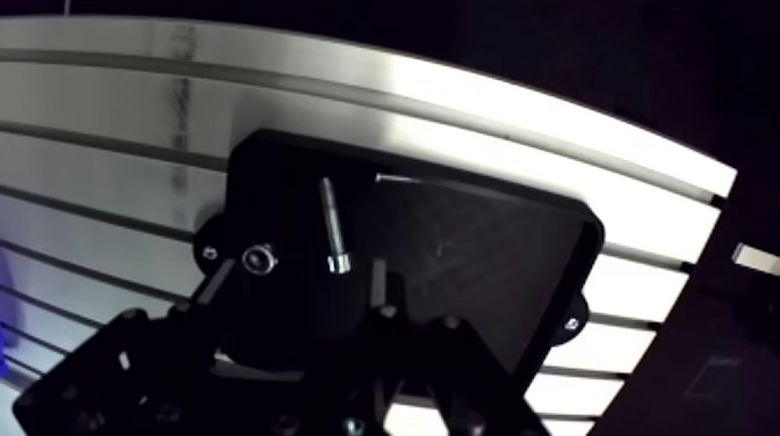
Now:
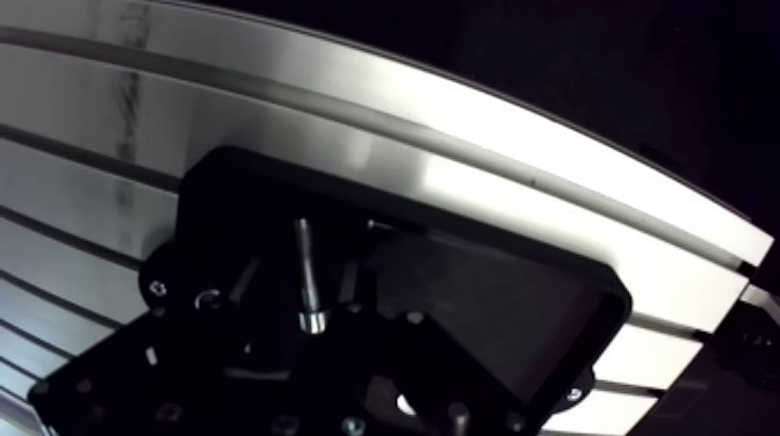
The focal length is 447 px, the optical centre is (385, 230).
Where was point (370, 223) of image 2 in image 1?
[378, 176]
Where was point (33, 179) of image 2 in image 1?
[97, 174]
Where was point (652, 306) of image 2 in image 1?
[635, 240]
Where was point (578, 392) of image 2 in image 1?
[576, 322]
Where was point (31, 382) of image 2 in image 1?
hidden
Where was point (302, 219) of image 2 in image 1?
[324, 178]
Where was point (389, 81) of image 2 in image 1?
[384, 68]
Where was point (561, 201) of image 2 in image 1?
[532, 149]
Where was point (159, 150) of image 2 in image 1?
[209, 138]
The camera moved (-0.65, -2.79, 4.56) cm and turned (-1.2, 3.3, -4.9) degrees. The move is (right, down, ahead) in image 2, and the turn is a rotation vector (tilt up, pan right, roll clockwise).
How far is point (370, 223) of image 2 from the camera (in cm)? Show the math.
Match in image 1: (378, 176)
Lens distortion: small
With the camera's turn undone = (378, 176) rotated by (1.2, -3.3, 4.9) degrees = (357, 165)
Shift in y = 165 - 223 = -58 px
Pixels from centre = 165 - 230 = -65 px
Depth = (focal length · move down - pixels from centre · move ahead) / shift = (447 · (-2.79) - (-65) · 4.56) / (-58) = (-1247.13 - (-296.4)) / (-58) = -950.73 / (-58) = 16.4 cm
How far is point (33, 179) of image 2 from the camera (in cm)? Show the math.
Match in image 1: (97, 174)
Lens distortion: too large to triangulate
Depth ≈ 17.2 cm
